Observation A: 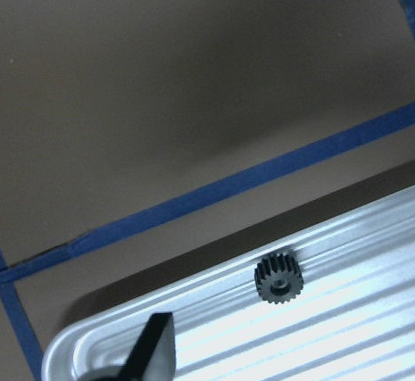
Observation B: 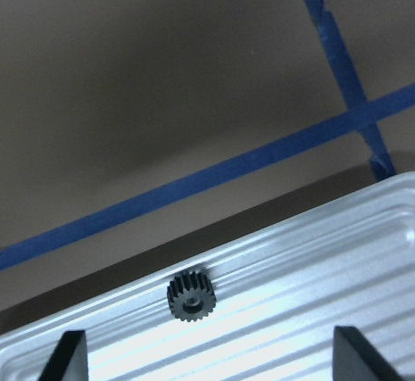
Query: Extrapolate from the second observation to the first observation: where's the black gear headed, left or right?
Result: right
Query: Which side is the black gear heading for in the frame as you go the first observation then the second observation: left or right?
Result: left
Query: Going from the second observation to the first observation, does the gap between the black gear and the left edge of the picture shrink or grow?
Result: grow
